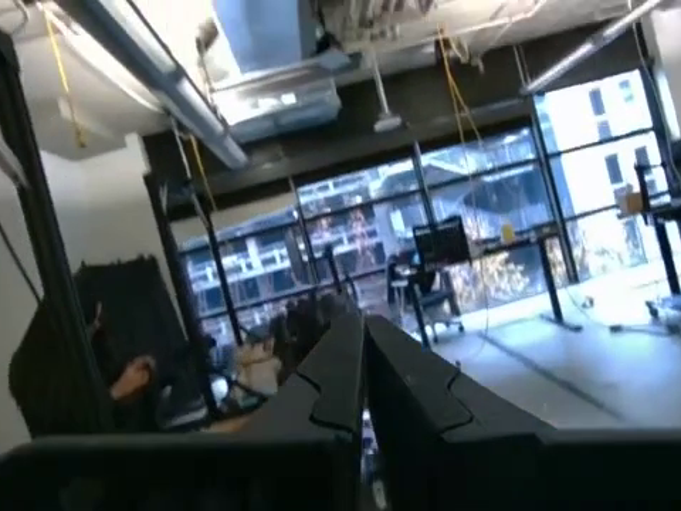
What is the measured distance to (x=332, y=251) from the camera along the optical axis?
15.776 ft

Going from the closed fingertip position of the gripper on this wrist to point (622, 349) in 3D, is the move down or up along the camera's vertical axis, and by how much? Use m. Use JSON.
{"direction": "down", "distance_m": 0.709}

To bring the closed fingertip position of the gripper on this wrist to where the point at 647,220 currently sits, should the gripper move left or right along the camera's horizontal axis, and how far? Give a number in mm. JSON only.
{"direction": "right", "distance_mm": 2648}

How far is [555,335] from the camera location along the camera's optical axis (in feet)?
13.894

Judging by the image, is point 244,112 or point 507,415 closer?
point 507,415

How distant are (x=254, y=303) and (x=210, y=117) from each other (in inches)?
89.29

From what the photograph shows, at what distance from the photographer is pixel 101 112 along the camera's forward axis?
3.918m

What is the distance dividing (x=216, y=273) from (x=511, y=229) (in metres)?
3.034

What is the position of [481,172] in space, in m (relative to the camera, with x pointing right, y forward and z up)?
(1.447, 4.769, 0.855)

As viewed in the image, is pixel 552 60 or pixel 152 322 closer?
pixel 152 322

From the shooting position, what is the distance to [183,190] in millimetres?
4711

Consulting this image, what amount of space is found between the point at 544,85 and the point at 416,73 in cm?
128.1

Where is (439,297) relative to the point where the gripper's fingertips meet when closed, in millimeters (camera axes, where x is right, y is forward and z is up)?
(1007, 4686, -412)

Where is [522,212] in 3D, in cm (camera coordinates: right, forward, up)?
(186.0, 475.0, 44.4)

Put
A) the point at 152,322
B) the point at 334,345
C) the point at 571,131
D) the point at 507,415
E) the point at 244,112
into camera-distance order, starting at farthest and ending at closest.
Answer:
1. the point at 571,131
2. the point at 244,112
3. the point at 152,322
4. the point at 334,345
5. the point at 507,415

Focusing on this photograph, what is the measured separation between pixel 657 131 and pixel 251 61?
399.5 cm

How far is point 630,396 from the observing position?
114.20 inches

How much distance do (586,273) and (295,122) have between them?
3.287 metres

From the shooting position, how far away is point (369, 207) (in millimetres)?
4803

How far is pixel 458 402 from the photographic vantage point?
0.219ft

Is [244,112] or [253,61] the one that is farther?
[244,112]

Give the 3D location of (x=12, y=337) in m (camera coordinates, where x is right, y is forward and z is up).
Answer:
(-2.541, 3.468, -0.631)

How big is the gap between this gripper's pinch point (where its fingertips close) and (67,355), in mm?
747

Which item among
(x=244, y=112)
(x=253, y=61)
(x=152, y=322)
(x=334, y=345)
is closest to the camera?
(x=334, y=345)

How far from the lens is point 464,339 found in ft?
15.608

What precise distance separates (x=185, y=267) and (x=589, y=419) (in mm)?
3711

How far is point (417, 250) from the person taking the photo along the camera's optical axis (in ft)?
14.443
